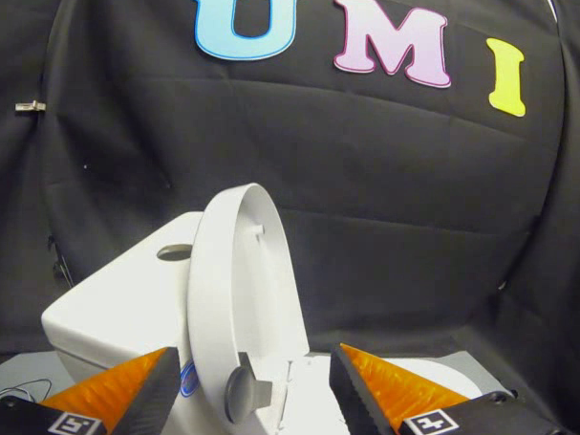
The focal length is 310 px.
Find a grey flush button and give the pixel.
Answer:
(175, 252)

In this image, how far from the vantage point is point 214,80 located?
782 mm

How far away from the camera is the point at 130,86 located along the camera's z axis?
2.550ft

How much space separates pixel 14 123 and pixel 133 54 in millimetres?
459

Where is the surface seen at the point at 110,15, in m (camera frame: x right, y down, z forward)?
(-0.575, -0.783, 0.666)

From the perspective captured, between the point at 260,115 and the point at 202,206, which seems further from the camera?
the point at 202,206

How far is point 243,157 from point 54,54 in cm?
80.3

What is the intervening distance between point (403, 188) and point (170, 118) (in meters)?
0.740

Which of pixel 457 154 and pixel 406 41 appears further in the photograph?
pixel 457 154

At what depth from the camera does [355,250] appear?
0.982 metres

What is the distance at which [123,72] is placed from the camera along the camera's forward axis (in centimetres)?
76.0

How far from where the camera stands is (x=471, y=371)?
3.254ft

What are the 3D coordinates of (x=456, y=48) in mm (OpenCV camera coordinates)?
(543, -602, 713)

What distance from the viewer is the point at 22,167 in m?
0.697

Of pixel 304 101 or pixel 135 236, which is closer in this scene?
pixel 304 101

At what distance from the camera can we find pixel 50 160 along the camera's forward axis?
779mm

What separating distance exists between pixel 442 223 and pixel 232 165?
705 millimetres

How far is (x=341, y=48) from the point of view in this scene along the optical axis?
2.432 ft
